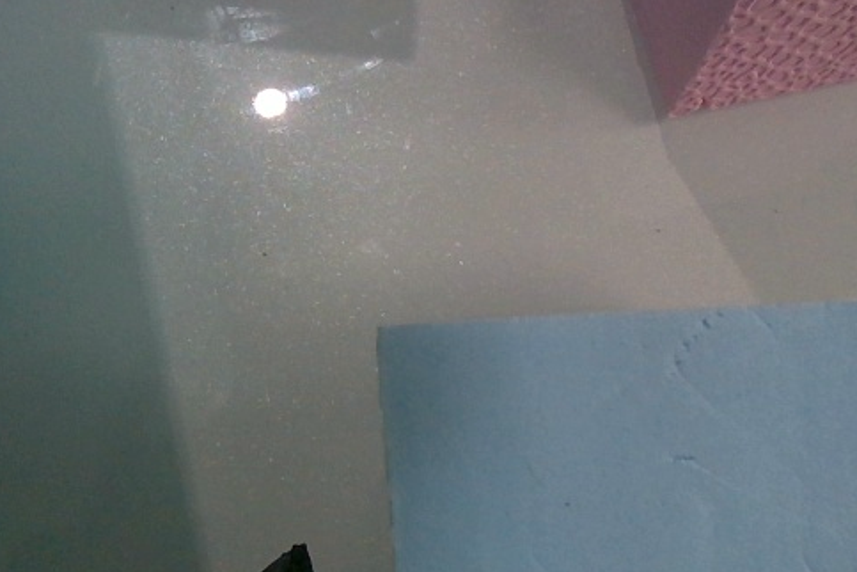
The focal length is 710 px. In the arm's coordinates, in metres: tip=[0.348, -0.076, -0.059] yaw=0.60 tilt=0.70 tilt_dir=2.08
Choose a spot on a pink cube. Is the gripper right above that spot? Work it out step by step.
Pink cube: pixel (804, 27)
Where the gripper would land: (581, 539)
Offset right in the picture ≈ 0.034 m
Offset up in the picture ≈ 0.080 m
Picture right, in the arm's axes = (cos(yaw), sin(yaw)) = (cos(0.60), sin(0.60)) = (0.825, 0.565)
Picture up, in the arm's axes = (-sin(yaw), cos(yaw)) = (-0.565, 0.825)
Move = offset right × picture right + offset up × picture up = 0.034 × (0.825, 0.565) + 0.080 × (-0.565, 0.825) = (-0.017, 0.085) m
Target = tip + move = (0.348, -0.076) + (-0.017, 0.085) = (0.331, 0.009) m
Distance to move = √((-0.017)² + 0.085²) = 0.087 m
Lined up (within 0.02 m)? 0.087 ≥ 0.02, so no
